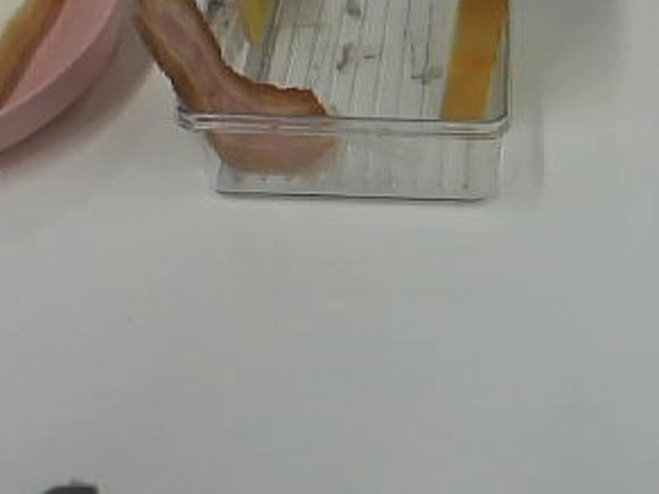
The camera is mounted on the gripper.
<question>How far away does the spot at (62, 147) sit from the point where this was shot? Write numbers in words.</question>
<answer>Fifty-one centimetres</answer>
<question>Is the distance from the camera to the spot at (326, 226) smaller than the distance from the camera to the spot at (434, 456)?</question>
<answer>No</answer>
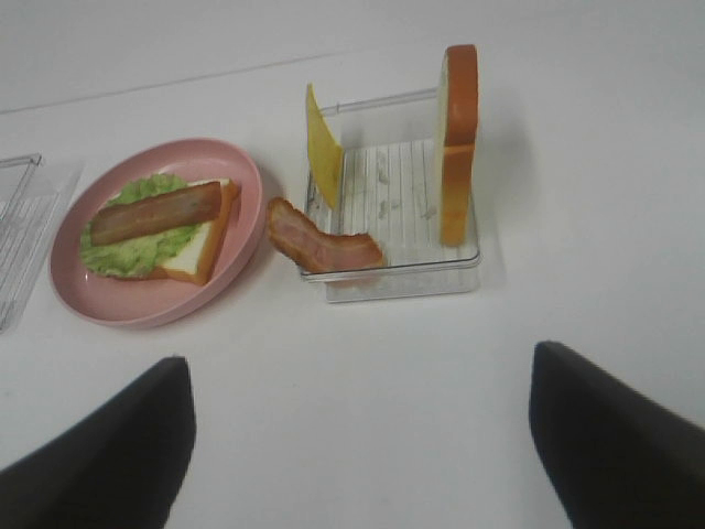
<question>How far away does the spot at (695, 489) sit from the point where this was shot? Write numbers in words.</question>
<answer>Seven centimetres</answer>
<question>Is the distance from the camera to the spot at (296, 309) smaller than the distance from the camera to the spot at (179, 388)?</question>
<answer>No</answer>
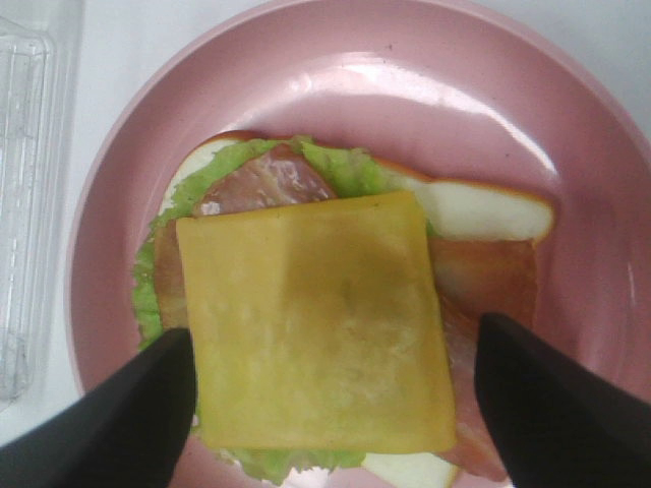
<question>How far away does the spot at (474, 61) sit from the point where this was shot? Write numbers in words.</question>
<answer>Sixteen centimetres</answer>
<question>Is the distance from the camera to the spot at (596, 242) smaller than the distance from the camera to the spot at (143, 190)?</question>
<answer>Yes</answer>
